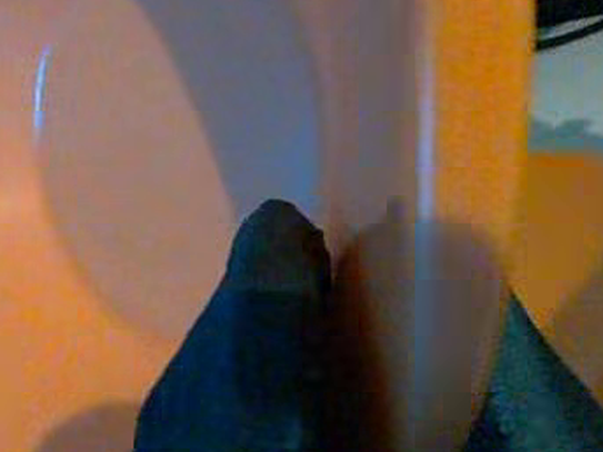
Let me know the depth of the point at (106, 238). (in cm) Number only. 16.0
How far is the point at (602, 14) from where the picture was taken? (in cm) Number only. 45.0
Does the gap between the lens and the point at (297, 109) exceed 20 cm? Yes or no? no
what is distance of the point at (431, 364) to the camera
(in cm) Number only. 6.0
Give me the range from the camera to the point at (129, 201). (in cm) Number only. 15.4
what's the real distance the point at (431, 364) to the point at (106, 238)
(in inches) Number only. 4.5
